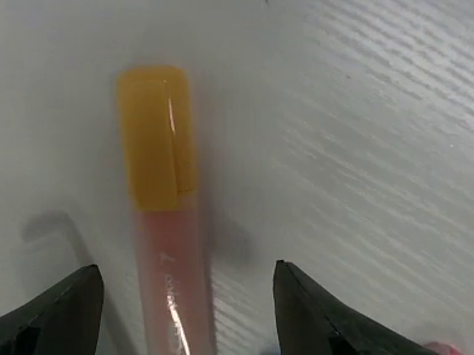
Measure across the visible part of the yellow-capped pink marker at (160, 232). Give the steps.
Actual size: about 2.3 cm
Edge pixels: (134, 235), (203, 228)
Size in the image = sqrt((203 - 134)^2 + (235 - 228)^2) = 69 px
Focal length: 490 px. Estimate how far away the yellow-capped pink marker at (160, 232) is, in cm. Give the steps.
Depth = focal length * actual size / size in the image = 490 * 2.3 / 69 = 16.3 cm
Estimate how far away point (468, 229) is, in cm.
15.9
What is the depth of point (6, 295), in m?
0.193
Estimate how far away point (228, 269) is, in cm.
17.6
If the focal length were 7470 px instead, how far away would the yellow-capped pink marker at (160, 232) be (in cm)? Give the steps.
Depth = focal length * actual size / size in the image = 7470 * 2.3 / 69 = 249.0 cm
